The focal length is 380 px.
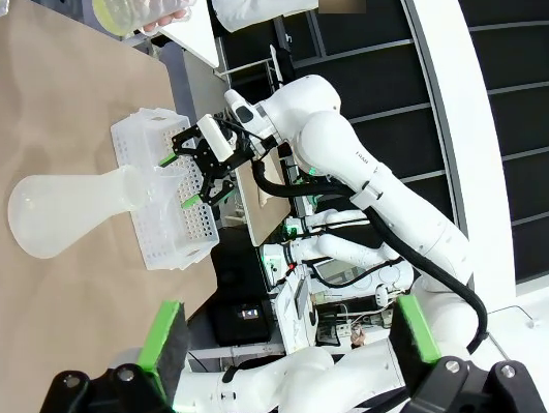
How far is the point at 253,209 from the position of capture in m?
1.889

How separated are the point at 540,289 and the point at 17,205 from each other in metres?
5.233

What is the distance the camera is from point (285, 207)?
2.610m

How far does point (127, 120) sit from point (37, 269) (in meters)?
0.311

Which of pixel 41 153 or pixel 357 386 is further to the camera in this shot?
pixel 357 386

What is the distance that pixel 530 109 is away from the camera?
3.706m

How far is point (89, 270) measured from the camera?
1.624ft

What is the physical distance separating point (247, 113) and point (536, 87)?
15.215ft

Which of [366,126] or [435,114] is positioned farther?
[366,126]

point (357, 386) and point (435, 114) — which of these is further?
point (435, 114)

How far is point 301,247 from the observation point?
6.113 feet

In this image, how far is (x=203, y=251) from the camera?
2.455 feet

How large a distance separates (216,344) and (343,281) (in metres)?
1.128

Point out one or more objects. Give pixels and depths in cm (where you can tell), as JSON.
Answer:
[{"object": "flask", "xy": [70, 208], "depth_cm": 37.6}, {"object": "liquid", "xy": [115, 5]}]

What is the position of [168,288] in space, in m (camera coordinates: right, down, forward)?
(-0.209, 0.159, 0.702)

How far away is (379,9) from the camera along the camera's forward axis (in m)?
4.205

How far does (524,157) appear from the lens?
381.5 centimetres

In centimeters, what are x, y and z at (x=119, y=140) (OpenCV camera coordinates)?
(-27.4, -11.6, 61.6)
